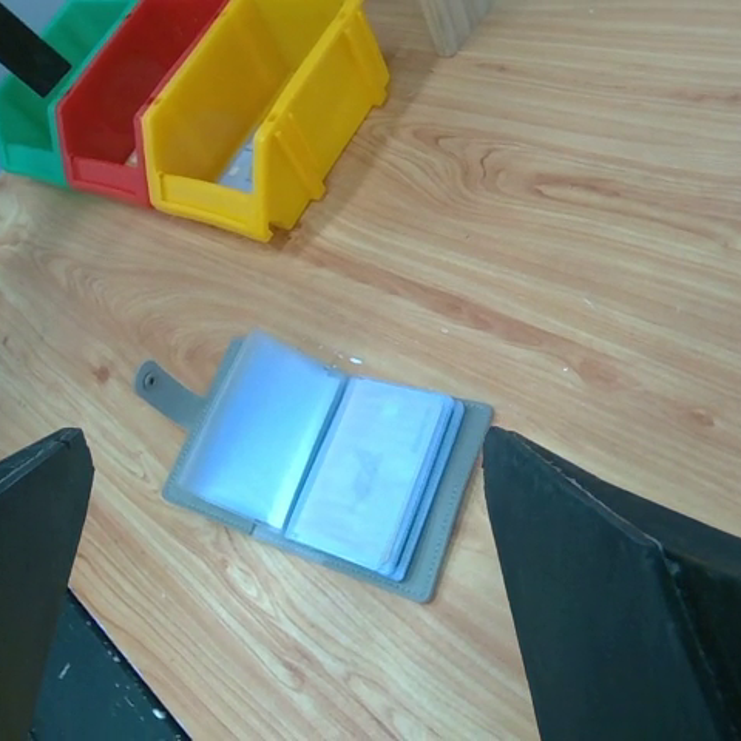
Suppose the right side of the image were blacked out. Would the part of the card holder near x=252, y=516 be hidden?
(A) no (B) yes
=> (A) no
If this image were projected onto a see-through screen, is the card holder near x=252, y=516 on the left or right for viewers on the projector's side?
(A) right (B) left
=> (B) left
